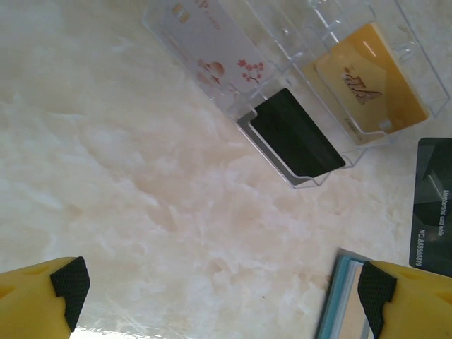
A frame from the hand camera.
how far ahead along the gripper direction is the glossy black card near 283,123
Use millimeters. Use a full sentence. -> Only counting the approach direction, the glossy black card near 283,123 is forward of the fingertip plane by 150 mm.
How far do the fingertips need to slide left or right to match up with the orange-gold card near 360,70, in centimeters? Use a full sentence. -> The horizontal offset in the image from the tool tip to the orange-gold card near 360,70 is 9.8 cm to the right.
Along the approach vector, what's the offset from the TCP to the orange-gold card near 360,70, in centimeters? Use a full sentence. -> The orange-gold card near 360,70 lies ahead of the gripper tips, along the gripper axis, by 14.1 cm.
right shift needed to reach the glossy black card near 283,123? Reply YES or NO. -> YES.
